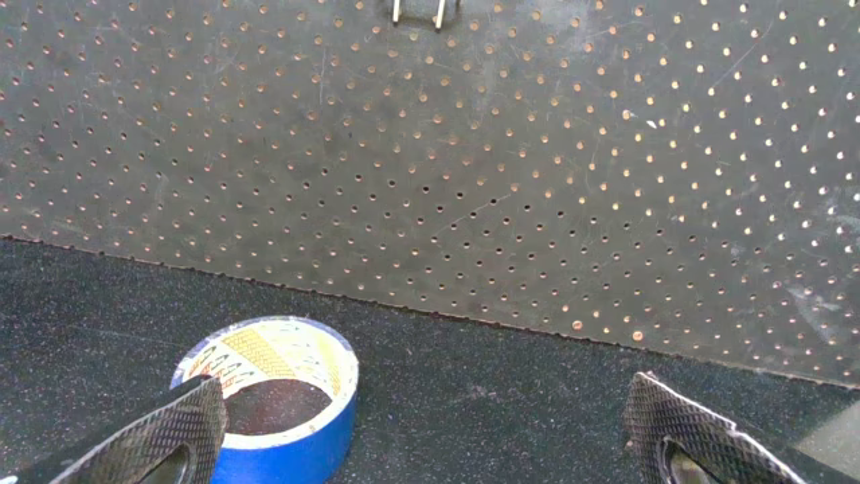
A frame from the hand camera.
Looking down the gripper's axis, how far ahead of the tips is the tape roll at pixel [266, 348]?
A) 12.7 centimeters B) 8.9 centimeters
A)
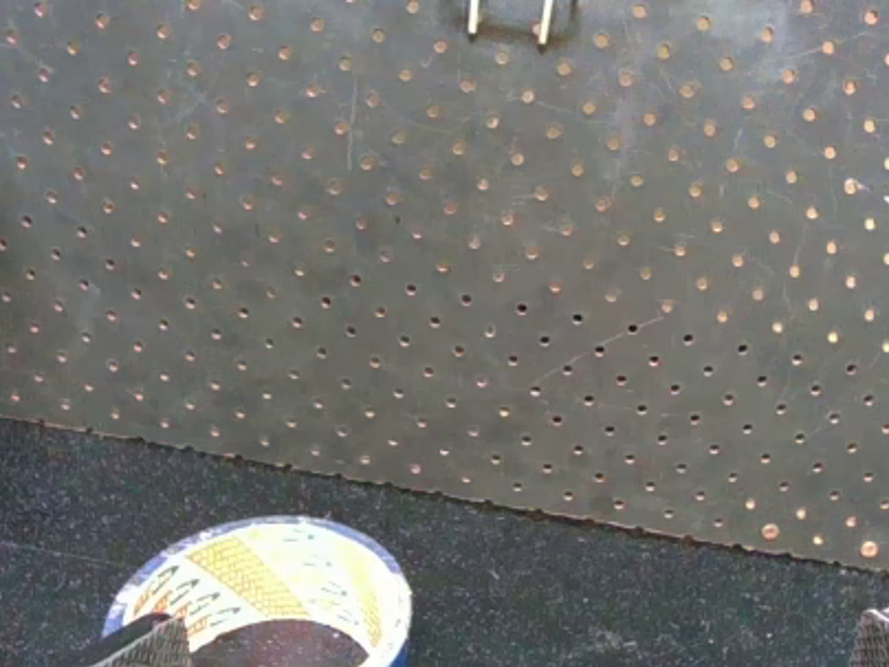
Looking down the gripper's axis, how far ahead of the tips is the tape roll at pixel [267, 569]?
A) 22.1 centimeters B) 12.8 centimeters
B)
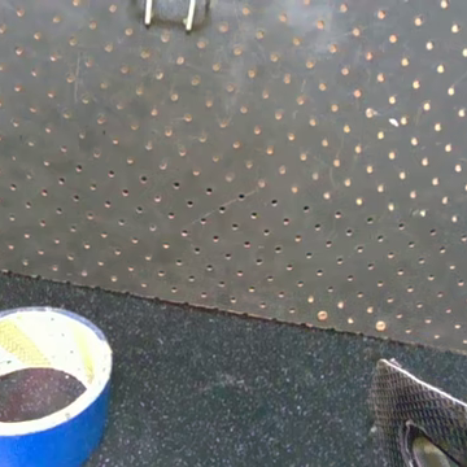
Looking down the gripper's axis, how far ahead of the tips is the tape roll at pixel [38, 336]?
A) 12.9 centimeters B) 7.4 centimeters
A)
